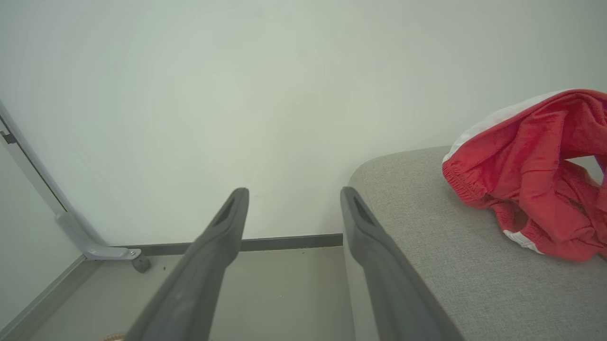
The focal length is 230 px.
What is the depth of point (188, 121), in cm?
55.6
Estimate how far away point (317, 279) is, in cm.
64.7
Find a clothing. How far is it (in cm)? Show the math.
Position in the image: (510, 174)
Edges: (524, 102), (524, 246)
Size in pixels = 246 - 102 = 144 px
Physical size ≈ 14.3 cm
Distance from the camera = focal length · physical size / size in pixels = 230 · 14.3 / 144 = 22.8 cm
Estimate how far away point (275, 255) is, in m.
0.740
